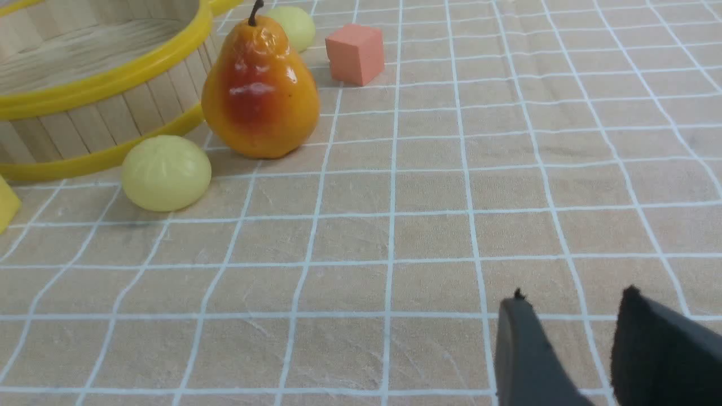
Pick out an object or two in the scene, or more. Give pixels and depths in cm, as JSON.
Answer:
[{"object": "yellow bun", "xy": [166, 172], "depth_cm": 31.9}]

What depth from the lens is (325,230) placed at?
1.006 ft

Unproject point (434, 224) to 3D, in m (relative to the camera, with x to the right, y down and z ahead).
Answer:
(0.037, 0.007, 0.303)

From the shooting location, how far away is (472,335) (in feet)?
0.808

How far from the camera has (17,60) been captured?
1.703ft

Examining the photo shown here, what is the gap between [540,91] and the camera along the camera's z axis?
39.7 centimetres

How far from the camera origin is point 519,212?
1.002 feet

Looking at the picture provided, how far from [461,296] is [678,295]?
0.105 metres

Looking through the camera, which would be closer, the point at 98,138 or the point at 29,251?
the point at 29,251

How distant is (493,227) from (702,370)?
21.6 cm

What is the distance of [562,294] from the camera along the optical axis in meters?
0.260

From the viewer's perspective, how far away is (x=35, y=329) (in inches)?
10.75

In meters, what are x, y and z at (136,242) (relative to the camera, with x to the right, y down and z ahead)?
(-0.144, 0.018, 0.316)

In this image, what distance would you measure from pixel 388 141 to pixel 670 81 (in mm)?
221

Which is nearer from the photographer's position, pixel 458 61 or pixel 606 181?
pixel 606 181

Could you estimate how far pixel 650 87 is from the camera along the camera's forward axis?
38.7 cm

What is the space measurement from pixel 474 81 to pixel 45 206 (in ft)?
1.078
